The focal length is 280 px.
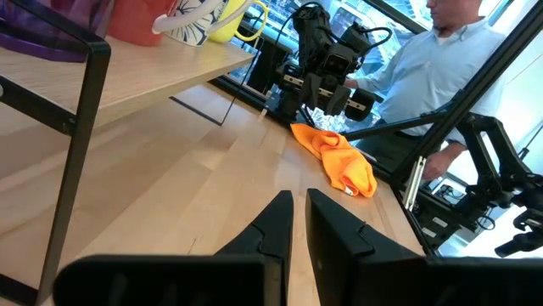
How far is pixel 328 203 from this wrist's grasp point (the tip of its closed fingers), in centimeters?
2.2

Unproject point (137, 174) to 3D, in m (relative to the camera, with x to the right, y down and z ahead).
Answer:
(-0.160, 0.022, 0.320)

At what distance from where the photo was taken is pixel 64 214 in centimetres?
14.5

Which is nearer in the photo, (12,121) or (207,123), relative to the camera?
(12,121)

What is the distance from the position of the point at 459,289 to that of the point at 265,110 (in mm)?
704

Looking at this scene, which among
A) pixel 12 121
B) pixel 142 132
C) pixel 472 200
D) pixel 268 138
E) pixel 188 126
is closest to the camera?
pixel 12 121

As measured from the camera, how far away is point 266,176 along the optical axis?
466 mm

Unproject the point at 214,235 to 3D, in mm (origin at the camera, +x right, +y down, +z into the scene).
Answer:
(-66, 88, 302)

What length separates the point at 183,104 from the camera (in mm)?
533

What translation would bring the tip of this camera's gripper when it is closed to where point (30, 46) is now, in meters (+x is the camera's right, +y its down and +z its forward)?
(-0.129, -0.073, 0.024)

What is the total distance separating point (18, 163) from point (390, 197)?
2.268ft

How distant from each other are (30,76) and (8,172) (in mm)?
182

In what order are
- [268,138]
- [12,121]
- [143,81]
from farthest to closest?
[268,138] > [12,121] > [143,81]

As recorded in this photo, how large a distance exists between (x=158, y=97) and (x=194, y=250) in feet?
0.530

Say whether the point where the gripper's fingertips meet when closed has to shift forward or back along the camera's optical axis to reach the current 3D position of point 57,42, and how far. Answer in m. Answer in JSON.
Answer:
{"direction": "forward", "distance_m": 0.030}

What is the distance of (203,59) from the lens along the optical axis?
29.1 cm

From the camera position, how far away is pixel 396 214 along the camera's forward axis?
61.5 cm

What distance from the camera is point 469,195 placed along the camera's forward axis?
76.7 cm

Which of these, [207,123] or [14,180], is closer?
[14,180]

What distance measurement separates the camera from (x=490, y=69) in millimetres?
630

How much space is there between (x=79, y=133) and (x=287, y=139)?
1.816 feet

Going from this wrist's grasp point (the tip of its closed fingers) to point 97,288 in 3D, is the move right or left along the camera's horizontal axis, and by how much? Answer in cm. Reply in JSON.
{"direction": "left", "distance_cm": 3.3}

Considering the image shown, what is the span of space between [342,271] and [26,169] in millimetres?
312

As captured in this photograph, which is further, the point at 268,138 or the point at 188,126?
the point at 268,138

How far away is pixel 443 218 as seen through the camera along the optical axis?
2.538ft

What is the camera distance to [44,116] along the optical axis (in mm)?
117

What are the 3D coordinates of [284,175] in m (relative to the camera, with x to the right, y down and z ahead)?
(0.019, 0.035, 0.501)
